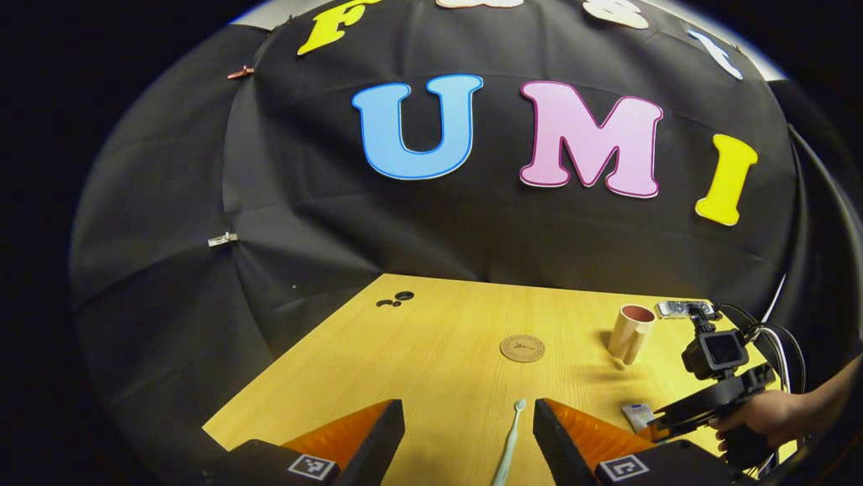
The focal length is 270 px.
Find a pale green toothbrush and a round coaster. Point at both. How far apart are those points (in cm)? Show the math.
Pale green toothbrush: at (509, 449), depth ≈ 27.6 cm
Round coaster: at (522, 348), depth ≈ 49.8 cm
Difference across the image ≈ 10.5 cm
Depth difference = 49.8 − 27.6 = 22.2 cm
Straight-line distance = √(difference across the image² + depth difference²) = √(10.5² + 22.2²) = 24.6 cm
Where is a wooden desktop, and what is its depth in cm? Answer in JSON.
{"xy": [436, 345], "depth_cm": 50.4}
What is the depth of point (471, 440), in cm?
29.5
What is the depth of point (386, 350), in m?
0.479
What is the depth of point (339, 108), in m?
0.536
